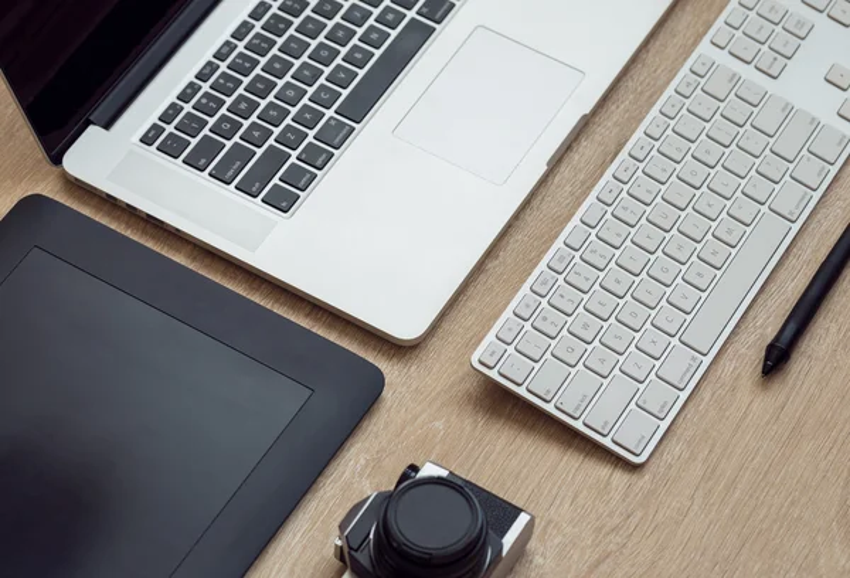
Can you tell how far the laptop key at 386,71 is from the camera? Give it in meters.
1.22 m
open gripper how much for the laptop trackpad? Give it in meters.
0.11 m
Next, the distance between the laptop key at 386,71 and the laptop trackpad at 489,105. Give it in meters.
0.07 m
